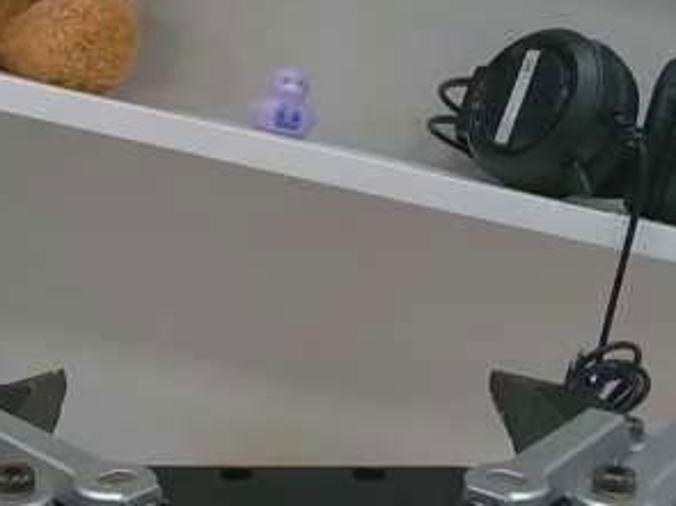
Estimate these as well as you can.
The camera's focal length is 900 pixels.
Q1. I need the actual distance from the spot at pixel (246, 106) to the spot at pixel (418, 246), not the on-screen one. Give it in cm.
A1. 17.8

Q2. How big is the depth gap between the spot at pixel (246, 106) and the spot at pixel (574, 177)? Give it in cm.
A2. 18.4

Q3. Need depth of the spot at pixel (406, 280) from the camera. Give it in cm.
A3. 74.3

Q4. Which one is closer up, the spot at pixel (349, 46) or the spot at pixel (663, 209)?
A4. spot at pixel (663, 209)

Q5. please estimate depth for the spot at pixel (418, 246)
Give it in cm.
A5. 73.9

Q6. Are the camera and the spot at pixel (567, 147) less than 30cm apart? True or false?
A6. false

Q7. what's the real distance the spot at pixel (406, 280) to the spot at pixel (663, 209)
Give it in cm.
A7. 24.7

